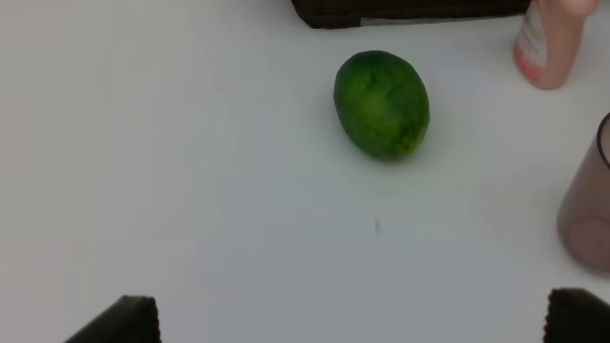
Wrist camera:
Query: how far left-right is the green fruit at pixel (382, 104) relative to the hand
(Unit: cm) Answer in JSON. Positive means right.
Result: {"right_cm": 3.1}
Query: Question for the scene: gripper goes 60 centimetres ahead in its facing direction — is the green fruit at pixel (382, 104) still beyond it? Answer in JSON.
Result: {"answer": false}
